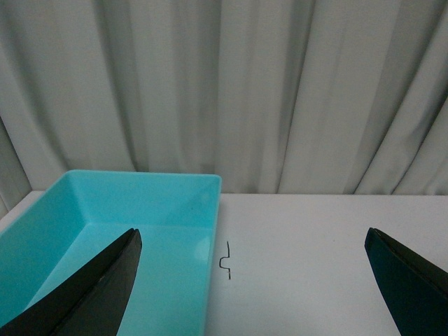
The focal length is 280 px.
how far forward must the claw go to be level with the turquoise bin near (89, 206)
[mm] Approx. 295 millimetres.
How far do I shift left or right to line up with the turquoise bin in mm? Left by 232 millimetres.
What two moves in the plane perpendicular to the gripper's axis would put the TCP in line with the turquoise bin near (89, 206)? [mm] Left by 232 millimetres, down by 212 millimetres.
